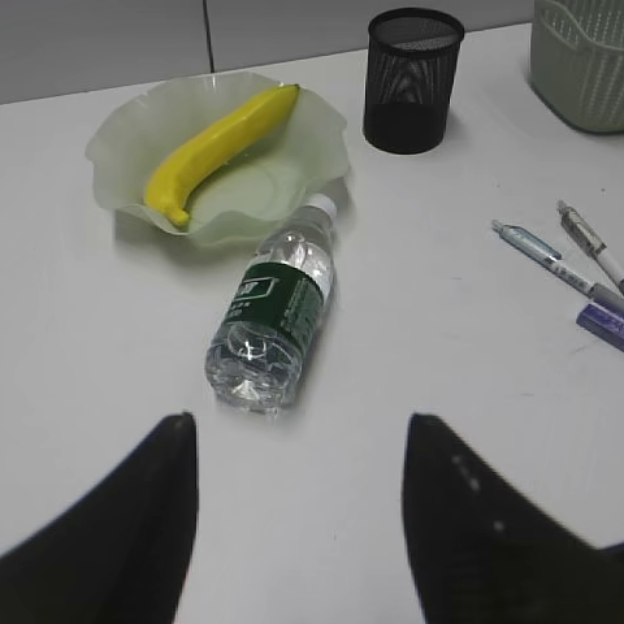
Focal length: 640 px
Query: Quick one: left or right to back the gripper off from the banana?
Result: Right.
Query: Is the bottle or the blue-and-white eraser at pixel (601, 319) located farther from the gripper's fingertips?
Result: The blue-and-white eraser.
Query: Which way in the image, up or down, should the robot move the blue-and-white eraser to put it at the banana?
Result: Up.
